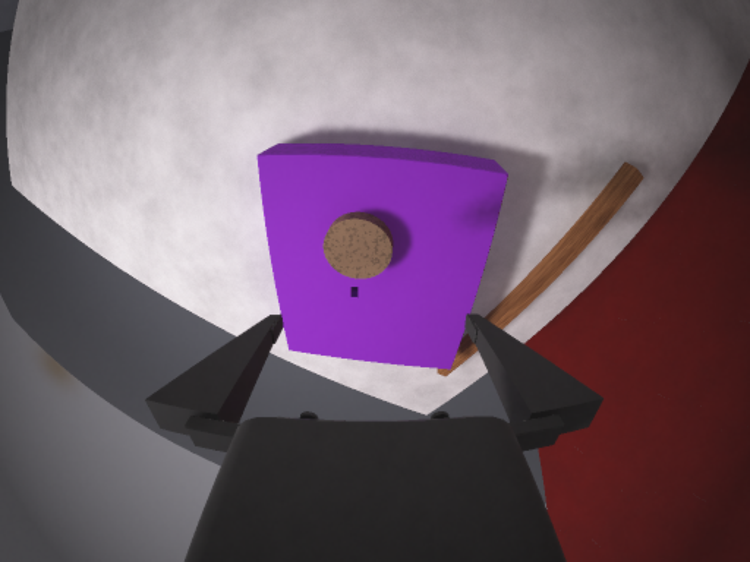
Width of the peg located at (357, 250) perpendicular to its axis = 2.0 inches
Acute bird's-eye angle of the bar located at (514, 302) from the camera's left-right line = 61 deg
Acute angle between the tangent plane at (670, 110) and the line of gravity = 90 deg
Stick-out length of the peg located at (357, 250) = 0.5 inches
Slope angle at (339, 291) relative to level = 0 deg
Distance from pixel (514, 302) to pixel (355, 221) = 6.8 inches
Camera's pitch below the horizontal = 53 deg
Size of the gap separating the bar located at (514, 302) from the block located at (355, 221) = 0.4 inches
